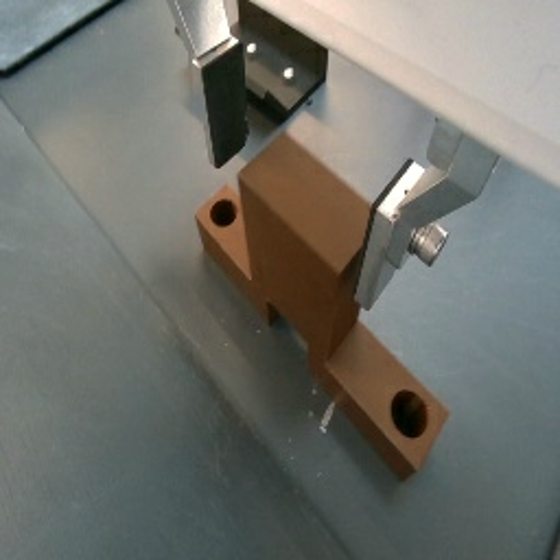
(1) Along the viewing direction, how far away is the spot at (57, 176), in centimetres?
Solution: 30.3 centimetres
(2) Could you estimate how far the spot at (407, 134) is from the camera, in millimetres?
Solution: 300 millimetres
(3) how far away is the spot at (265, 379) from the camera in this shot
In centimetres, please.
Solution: 22.0 centimetres
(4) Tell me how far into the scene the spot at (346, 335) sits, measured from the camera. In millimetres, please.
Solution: 193 millimetres
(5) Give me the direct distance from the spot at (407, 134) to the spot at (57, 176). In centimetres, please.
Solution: 31.3 centimetres
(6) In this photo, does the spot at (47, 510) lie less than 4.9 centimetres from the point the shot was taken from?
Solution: no
